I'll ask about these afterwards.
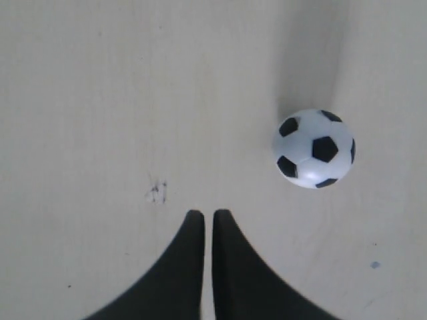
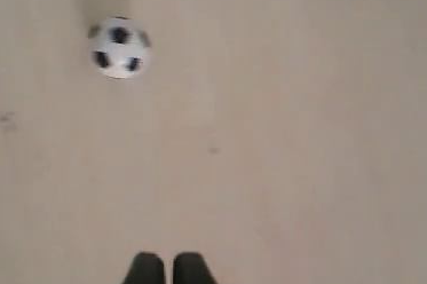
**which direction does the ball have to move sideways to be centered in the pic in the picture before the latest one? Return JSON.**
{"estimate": "left"}

